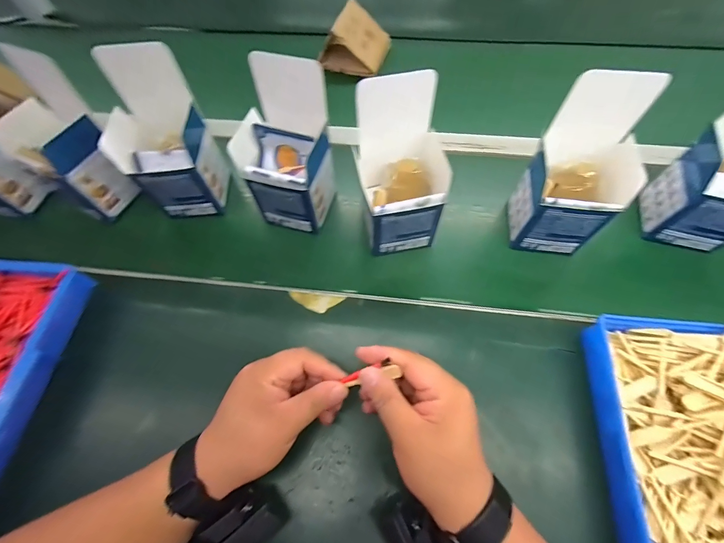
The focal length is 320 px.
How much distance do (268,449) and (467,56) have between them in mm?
913

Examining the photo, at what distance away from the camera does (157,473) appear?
275 mm

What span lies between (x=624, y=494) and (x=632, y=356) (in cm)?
12.7

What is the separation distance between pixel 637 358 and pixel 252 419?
1.227 feet

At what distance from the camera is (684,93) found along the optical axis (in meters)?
0.685

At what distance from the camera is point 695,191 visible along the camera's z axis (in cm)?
35.8

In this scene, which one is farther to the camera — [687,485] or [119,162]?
[119,162]

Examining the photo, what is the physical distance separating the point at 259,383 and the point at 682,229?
51.0cm

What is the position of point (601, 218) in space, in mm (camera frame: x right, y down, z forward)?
(257, -57, 349)

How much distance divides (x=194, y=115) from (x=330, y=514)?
1.511 ft

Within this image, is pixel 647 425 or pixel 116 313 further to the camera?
pixel 116 313

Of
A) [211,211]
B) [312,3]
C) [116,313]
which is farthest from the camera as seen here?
[312,3]

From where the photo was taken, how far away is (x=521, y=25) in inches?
30.67

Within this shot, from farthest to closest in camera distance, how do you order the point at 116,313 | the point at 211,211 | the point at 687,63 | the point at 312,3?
the point at 312,3, the point at 687,63, the point at 211,211, the point at 116,313

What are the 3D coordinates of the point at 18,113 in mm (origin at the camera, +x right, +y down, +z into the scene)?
(-424, -194, 401)

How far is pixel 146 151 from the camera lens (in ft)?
1.308

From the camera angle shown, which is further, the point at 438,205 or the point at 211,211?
the point at 211,211

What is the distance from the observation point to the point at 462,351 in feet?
1.209

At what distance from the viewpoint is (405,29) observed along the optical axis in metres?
0.795

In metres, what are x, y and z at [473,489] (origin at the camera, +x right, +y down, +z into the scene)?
(0.080, 0.156, 0.233)

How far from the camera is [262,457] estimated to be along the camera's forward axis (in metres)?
0.257

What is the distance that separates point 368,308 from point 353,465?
0.548 feet

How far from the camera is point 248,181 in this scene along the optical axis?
0.382 metres
